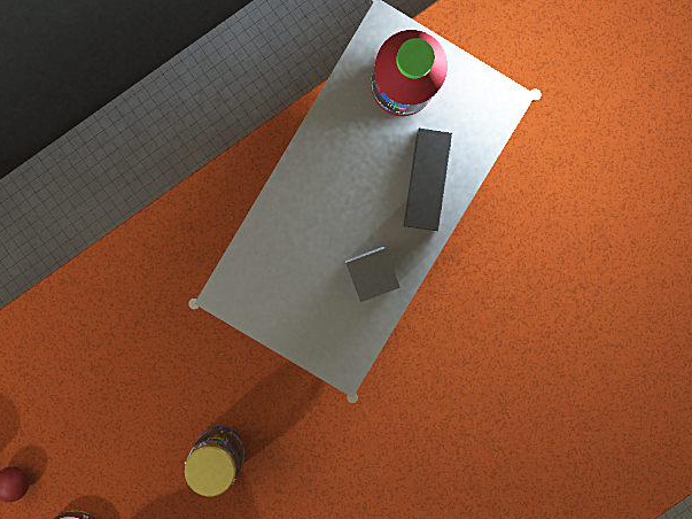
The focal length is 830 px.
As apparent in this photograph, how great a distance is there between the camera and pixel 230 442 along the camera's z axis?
3.694ft

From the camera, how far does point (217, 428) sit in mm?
1170

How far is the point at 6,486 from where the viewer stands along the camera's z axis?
1.144 meters

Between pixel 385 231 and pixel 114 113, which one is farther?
pixel 114 113

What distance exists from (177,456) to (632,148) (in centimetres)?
78.5

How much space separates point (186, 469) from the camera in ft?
3.573

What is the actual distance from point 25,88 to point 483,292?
0.873 metres

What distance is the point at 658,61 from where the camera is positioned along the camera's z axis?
46.36 inches

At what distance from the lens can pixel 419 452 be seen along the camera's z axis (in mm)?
1199

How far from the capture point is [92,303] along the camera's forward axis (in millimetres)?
1182

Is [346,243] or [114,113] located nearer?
[346,243]

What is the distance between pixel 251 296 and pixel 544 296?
536mm

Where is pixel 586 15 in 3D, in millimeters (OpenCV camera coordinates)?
(340, -344, 1173)

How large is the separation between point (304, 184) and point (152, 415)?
1.775 feet

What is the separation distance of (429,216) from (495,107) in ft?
0.410

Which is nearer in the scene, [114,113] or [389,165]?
[389,165]

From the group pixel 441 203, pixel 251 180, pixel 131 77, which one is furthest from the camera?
pixel 131 77

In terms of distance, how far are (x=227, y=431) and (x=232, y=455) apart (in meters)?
0.067

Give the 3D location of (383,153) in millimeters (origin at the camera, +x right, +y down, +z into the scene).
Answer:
(37, -103, 804)

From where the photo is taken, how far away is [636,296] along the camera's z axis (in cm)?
119.3

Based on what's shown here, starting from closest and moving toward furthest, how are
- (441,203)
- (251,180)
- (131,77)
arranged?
(441,203) < (251,180) < (131,77)

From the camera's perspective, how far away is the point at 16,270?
6.067 feet

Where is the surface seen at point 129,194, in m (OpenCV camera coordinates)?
(-0.481, -0.144, 1.845)
